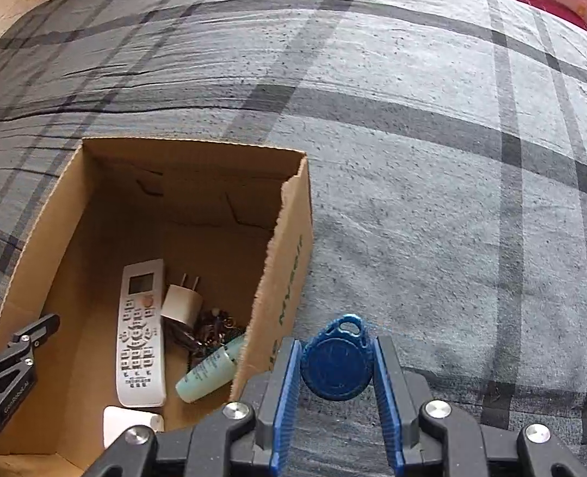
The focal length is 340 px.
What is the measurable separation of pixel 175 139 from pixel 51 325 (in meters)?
0.190

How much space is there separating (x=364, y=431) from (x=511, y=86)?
0.491m

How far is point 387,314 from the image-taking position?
0.264m

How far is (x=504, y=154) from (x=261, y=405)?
1.256 feet

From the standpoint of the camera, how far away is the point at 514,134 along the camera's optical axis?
34.0 cm

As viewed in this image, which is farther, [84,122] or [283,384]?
[84,122]

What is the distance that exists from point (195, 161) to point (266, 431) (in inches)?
8.37

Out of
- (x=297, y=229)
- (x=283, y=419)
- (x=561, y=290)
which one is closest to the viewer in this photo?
(x=283, y=419)

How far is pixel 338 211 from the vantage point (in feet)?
1.016

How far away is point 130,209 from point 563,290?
45.5 centimetres

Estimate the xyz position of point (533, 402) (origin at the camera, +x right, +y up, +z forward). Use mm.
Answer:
(201, -139, 205)

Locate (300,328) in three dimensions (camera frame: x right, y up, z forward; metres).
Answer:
(0.005, -0.073, 0.267)

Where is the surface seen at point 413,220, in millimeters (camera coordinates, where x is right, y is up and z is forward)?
(112, 18, 301)

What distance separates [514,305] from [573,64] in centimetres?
54.7

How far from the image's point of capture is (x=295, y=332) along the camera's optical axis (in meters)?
0.266

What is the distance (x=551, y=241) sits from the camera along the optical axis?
27.1 cm

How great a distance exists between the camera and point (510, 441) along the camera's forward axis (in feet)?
0.188

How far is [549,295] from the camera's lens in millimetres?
246

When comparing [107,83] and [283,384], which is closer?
[283,384]

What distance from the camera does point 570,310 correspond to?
0.771 ft

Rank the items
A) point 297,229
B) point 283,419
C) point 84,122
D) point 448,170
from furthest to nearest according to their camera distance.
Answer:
point 84,122 → point 448,170 → point 297,229 → point 283,419

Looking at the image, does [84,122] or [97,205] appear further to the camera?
[84,122]

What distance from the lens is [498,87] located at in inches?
15.07
